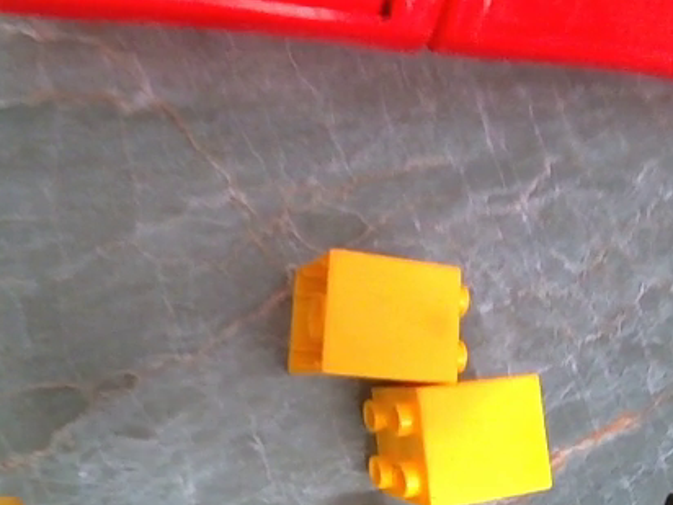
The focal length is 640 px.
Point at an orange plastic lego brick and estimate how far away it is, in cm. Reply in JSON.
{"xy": [464, 443], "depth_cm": 17.0}
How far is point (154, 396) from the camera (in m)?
0.175
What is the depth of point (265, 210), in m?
0.193
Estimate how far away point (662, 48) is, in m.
0.210
